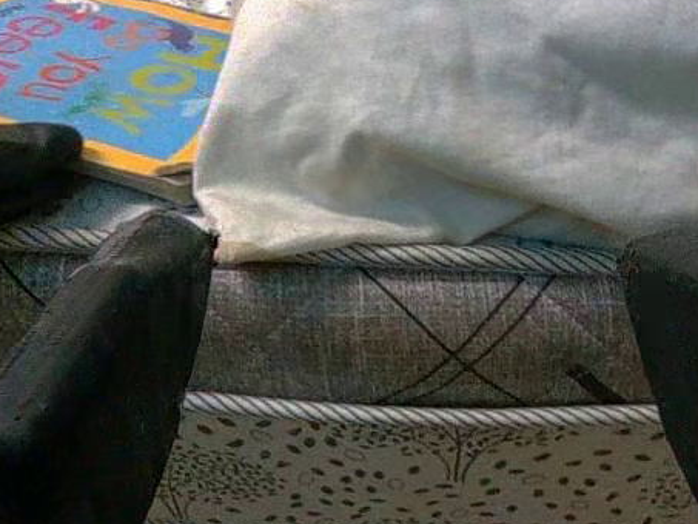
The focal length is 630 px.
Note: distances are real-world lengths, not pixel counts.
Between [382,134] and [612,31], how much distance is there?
7.5 cm

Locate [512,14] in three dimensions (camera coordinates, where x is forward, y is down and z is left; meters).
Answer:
(0.180, -0.073, -0.048)

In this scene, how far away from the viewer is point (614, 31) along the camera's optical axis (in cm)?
17.3

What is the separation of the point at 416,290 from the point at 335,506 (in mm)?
141

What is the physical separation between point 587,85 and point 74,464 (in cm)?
16.9

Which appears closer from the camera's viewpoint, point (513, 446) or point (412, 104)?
point (412, 104)

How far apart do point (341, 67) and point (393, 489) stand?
19.4 cm

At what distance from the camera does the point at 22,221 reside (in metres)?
0.247

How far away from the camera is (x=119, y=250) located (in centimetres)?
8.0

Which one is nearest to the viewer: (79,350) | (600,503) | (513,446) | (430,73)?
(79,350)

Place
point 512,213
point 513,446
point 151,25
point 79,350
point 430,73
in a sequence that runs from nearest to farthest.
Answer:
point 79,350
point 430,73
point 512,213
point 513,446
point 151,25

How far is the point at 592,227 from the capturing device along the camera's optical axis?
21.6cm

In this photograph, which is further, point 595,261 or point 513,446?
point 513,446

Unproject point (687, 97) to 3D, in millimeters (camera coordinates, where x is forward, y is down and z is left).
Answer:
(176, -47, -98)

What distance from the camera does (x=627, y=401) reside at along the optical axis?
0.808 ft

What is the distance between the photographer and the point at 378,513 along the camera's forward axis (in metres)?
0.320

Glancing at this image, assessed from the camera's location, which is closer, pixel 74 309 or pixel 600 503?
pixel 74 309

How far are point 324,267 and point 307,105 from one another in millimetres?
59

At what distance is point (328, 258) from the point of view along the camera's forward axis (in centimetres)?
22.7

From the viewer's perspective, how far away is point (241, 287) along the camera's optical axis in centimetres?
23.2

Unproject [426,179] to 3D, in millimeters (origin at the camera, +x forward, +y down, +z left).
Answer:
(213, -28, -26)

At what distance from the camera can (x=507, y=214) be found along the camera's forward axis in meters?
0.216

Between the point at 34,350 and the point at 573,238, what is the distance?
19.6cm
